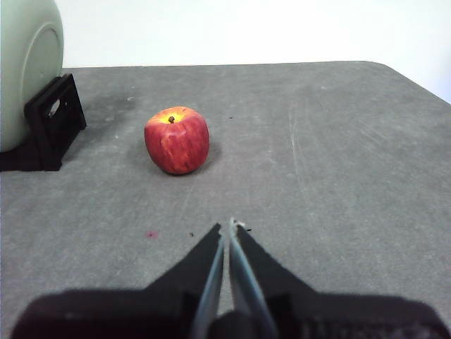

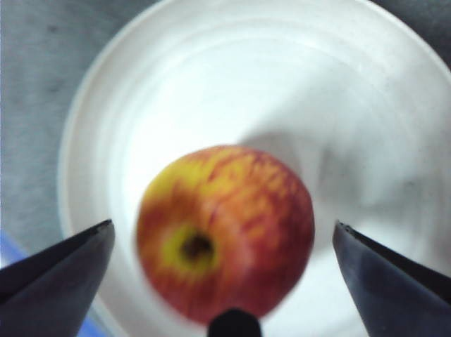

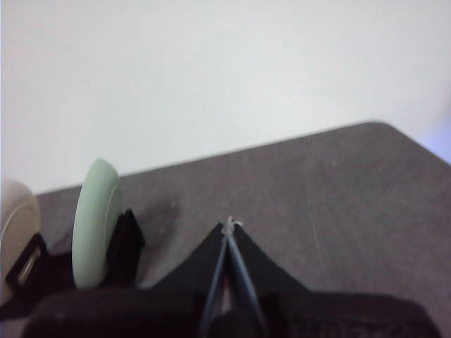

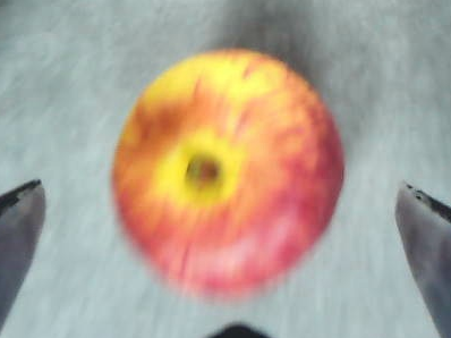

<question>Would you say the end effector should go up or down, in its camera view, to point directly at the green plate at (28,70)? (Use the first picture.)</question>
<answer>up</answer>
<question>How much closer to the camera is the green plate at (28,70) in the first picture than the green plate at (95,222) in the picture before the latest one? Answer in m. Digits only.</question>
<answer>0.075</answer>
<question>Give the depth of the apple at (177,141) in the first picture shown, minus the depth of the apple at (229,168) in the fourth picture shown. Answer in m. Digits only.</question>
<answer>0.192</answer>
